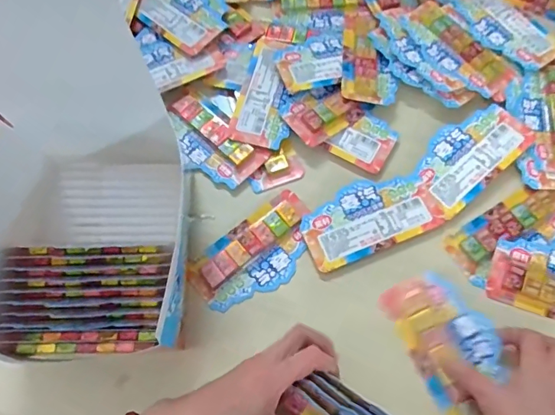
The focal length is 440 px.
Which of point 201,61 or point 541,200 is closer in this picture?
point 541,200

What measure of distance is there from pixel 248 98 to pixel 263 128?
42mm

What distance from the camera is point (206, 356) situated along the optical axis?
0.429 m

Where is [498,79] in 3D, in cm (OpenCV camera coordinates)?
(26.0, -15.0, 51.9)

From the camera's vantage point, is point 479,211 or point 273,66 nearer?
point 479,211

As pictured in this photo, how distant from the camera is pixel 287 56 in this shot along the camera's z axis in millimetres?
526

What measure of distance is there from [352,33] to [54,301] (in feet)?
1.481

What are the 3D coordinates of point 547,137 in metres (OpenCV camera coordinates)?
(0.301, -0.078, 0.492)

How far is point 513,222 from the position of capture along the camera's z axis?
46.7cm

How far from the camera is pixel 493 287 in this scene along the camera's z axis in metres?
0.443

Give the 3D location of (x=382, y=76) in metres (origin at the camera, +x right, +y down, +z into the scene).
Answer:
(0.125, -0.156, 0.527)

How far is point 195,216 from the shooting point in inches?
18.93

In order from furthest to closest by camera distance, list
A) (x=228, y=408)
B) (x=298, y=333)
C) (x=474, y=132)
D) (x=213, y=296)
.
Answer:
(x=474, y=132)
(x=213, y=296)
(x=298, y=333)
(x=228, y=408)

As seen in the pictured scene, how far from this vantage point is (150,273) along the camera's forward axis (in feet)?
1.354

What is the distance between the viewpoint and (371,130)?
50.8 cm

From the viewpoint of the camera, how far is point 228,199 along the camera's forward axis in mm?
490

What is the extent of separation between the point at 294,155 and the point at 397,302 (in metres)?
0.194

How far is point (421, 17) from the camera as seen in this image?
1.777 feet

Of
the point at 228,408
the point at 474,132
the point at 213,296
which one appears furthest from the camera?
the point at 474,132

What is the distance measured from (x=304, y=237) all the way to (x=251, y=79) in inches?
7.90

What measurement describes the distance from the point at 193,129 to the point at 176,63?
0.279 feet

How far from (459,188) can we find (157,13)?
0.426 metres

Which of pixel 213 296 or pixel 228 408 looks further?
pixel 213 296
